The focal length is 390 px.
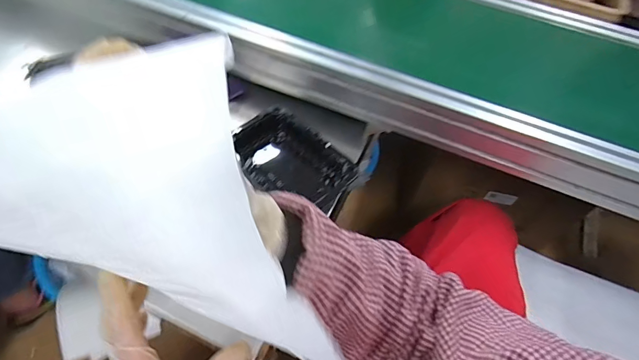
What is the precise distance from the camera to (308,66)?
58.1 centimetres

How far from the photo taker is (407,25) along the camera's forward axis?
0.816 meters

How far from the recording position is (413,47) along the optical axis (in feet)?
2.779

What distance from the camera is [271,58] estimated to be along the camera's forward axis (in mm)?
595

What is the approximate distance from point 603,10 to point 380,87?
0.629m

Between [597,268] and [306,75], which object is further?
[597,268]

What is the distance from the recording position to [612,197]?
521 millimetres

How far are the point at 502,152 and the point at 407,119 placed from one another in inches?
5.55

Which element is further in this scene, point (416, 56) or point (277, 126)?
point (416, 56)

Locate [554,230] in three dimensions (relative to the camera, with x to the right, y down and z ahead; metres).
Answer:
(0.687, 0.148, 1.137)

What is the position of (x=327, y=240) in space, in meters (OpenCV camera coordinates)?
(0.005, 0.040, 0.258)

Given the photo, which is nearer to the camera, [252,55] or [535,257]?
[252,55]

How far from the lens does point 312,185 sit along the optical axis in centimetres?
59.8

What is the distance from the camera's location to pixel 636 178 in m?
0.491

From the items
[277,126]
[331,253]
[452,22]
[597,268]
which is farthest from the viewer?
[597,268]

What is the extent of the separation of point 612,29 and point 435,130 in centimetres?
35.3

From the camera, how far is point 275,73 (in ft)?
2.006

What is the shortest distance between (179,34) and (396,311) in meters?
0.559

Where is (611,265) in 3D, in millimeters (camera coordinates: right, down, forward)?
(830, 242, 1105)

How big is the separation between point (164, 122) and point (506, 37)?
706mm

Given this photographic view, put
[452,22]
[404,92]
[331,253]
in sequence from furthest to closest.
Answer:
[452,22] > [404,92] > [331,253]

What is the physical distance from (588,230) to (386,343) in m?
1.033

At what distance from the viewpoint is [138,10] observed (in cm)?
63.7
